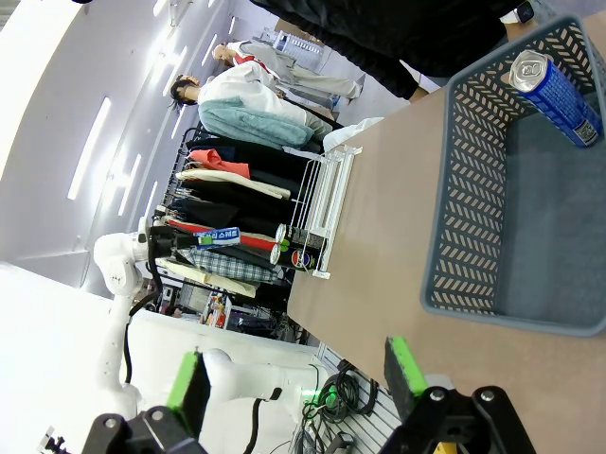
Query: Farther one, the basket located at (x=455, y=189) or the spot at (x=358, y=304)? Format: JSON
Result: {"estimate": "spot at (x=358, y=304)"}
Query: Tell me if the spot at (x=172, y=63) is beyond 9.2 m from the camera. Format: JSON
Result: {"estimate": false}
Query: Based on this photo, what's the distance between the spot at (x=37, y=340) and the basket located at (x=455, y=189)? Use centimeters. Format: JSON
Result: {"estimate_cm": 163.4}
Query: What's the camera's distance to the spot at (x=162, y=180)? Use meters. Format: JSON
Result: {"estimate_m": 4.812}
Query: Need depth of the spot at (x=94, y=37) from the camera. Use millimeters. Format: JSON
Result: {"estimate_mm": 2315}
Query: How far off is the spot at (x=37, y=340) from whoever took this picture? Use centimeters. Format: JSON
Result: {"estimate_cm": 113.2}
